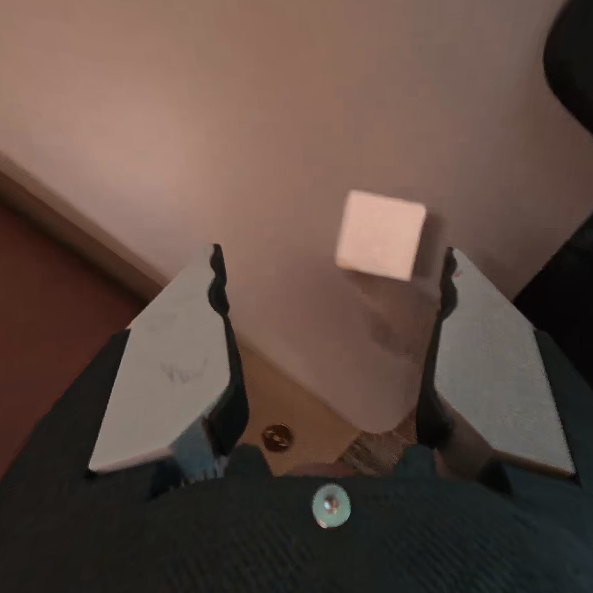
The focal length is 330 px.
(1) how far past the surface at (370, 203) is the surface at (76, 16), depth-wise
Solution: 3.4 cm
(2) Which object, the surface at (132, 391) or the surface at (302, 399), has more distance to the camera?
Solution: the surface at (302, 399)
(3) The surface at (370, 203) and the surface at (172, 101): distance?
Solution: 16.5 cm
